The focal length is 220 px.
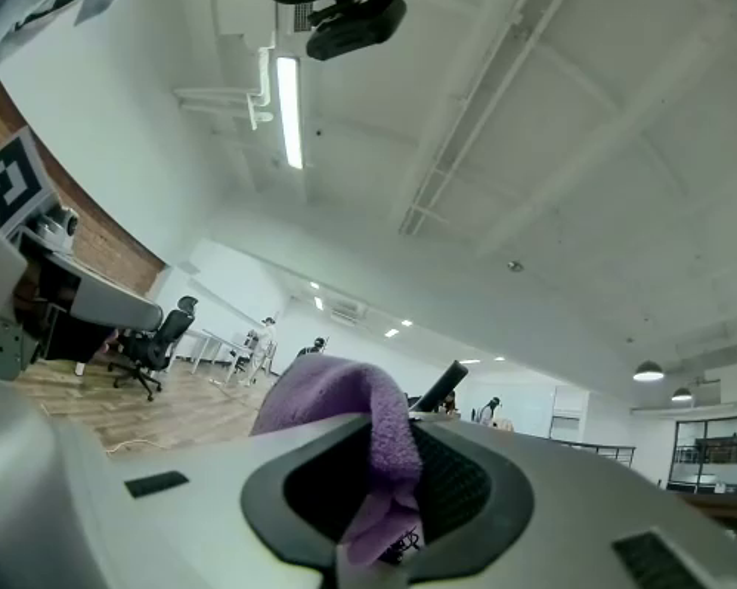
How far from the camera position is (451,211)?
2860mm

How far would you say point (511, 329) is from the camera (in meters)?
3.184

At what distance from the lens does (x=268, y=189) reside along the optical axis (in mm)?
3409

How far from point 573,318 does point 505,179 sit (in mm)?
3141

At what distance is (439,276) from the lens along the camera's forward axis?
328.4 cm

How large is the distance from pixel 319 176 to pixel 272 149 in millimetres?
751

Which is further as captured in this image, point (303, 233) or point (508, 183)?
point (303, 233)

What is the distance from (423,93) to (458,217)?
66.77 inches

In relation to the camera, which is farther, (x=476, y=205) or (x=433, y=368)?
(x=433, y=368)

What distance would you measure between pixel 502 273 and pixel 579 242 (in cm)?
130.6

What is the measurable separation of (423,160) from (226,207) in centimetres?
311.8

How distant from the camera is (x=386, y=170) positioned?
8.501 ft

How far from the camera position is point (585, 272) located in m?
2.486

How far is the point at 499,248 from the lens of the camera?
3.027 meters

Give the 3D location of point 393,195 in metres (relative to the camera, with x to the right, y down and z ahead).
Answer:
(0.331, -1.377, 2.933)

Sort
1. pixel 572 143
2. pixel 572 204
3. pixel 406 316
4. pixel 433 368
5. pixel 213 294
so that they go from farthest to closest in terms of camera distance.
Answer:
1. pixel 433 368
2. pixel 213 294
3. pixel 406 316
4. pixel 572 204
5. pixel 572 143

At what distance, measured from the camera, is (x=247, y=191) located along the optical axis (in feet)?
11.064

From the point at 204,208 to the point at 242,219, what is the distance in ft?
2.120

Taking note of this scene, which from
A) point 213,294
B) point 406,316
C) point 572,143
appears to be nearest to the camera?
point 572,143

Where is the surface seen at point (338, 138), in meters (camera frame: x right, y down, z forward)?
(-0.383, -1.866, 2.362)

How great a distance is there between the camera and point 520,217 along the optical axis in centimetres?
238.2

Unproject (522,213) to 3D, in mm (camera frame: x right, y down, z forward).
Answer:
(1896, -1037, 2318)

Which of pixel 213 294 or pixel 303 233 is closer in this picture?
pixel 303 233
